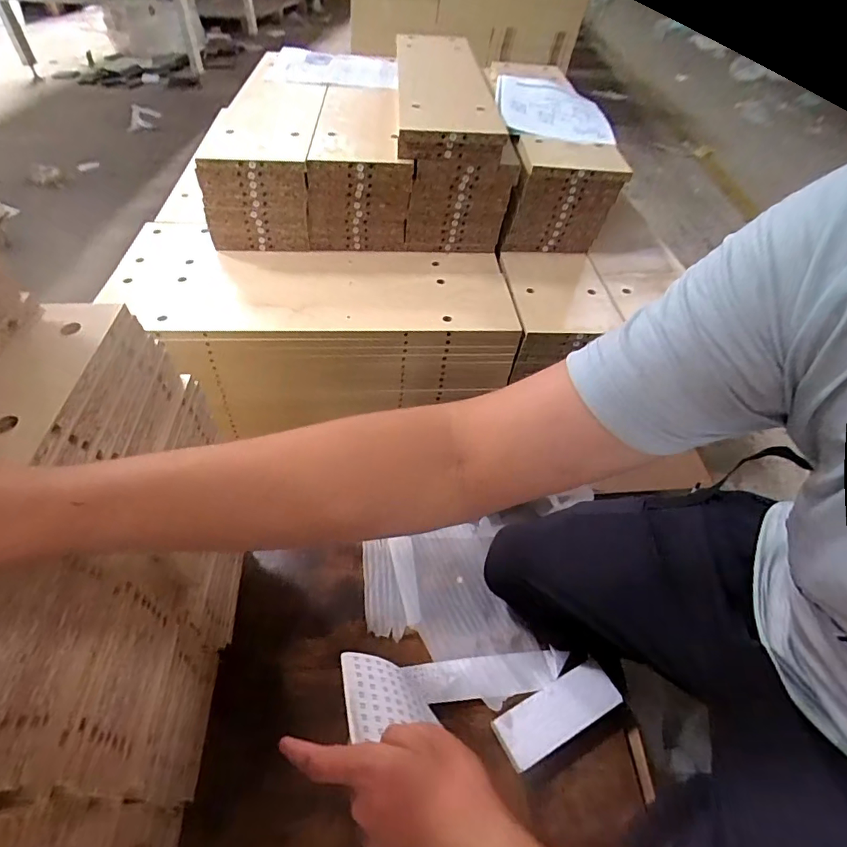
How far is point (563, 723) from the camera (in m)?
0.606
